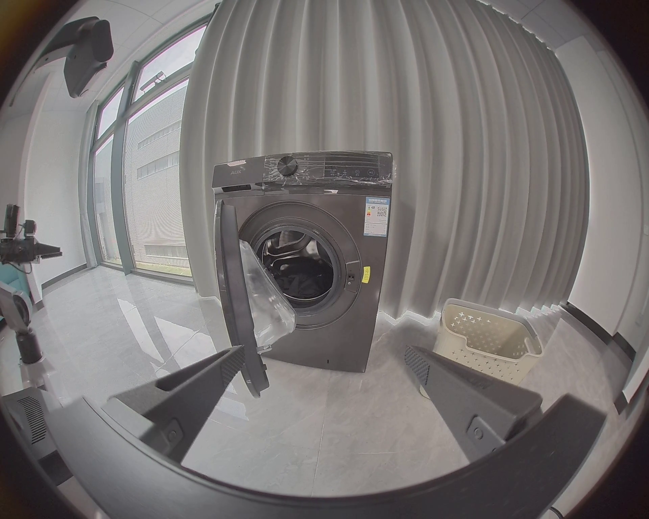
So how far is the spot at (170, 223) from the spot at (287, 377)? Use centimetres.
~172.4 cm
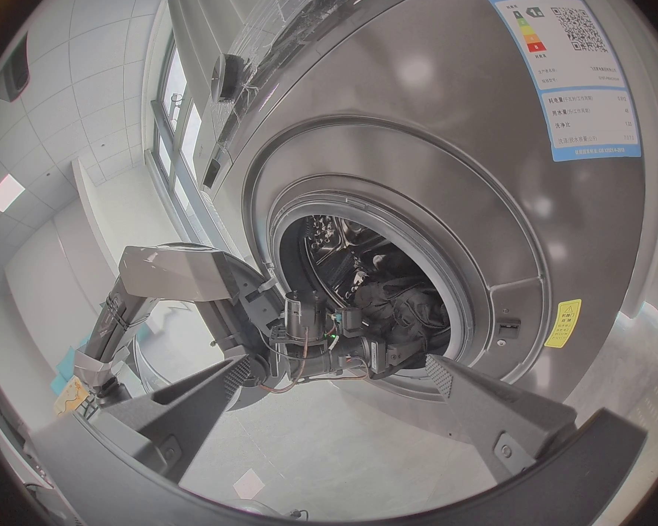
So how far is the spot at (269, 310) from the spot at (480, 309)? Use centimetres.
~36.0 cm
